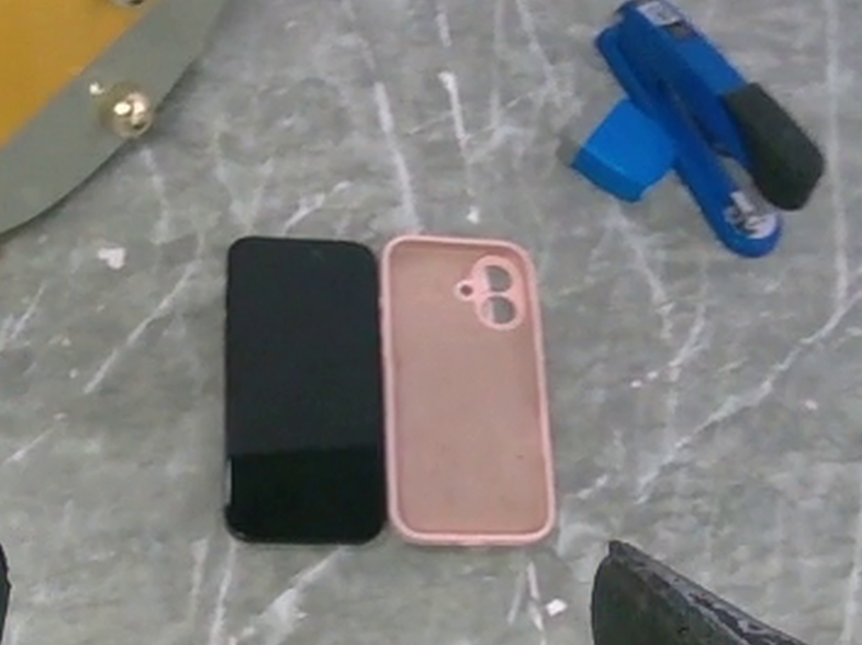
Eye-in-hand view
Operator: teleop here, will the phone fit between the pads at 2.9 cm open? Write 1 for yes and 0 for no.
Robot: 0
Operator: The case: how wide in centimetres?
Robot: 7.8
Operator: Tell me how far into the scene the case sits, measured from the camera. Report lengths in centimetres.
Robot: 49.6
